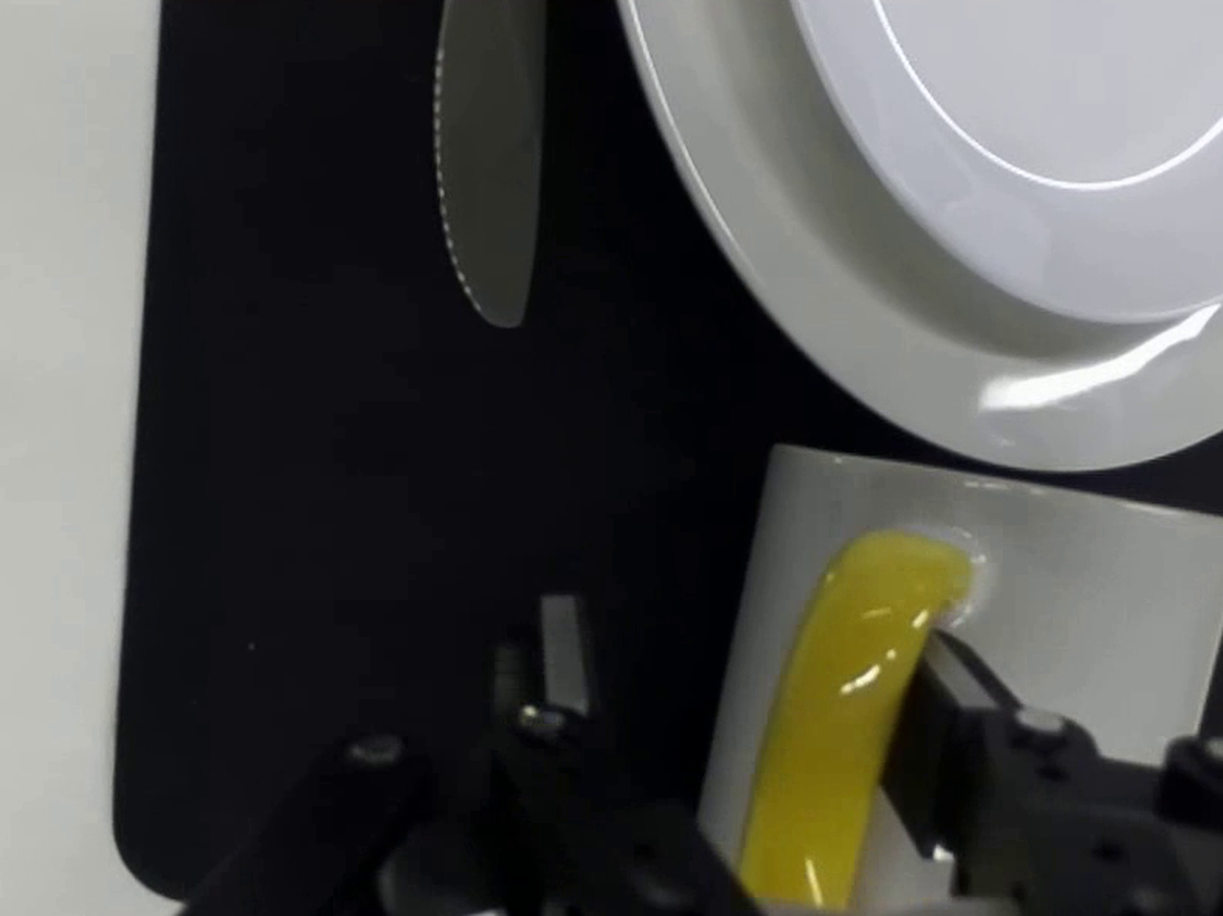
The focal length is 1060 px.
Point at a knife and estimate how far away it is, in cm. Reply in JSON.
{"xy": [490, 166], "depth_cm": 19.9}
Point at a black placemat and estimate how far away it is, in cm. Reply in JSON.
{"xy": [346, 445], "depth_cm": 19.8}
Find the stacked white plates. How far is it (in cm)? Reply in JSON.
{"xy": [887, 275], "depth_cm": 20.7}
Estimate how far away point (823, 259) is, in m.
0.200
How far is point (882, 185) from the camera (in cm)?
19.7
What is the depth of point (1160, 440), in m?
0.238
